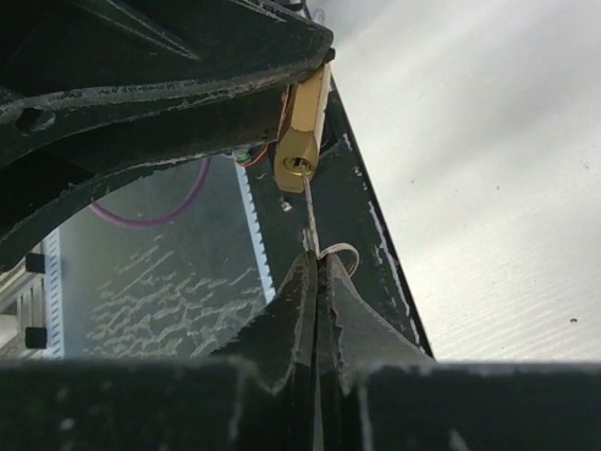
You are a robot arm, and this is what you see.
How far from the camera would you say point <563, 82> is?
~34.1 centimeters
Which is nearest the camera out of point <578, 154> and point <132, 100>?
Point <132, 100>
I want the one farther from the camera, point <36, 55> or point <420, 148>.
Point <420, 148>
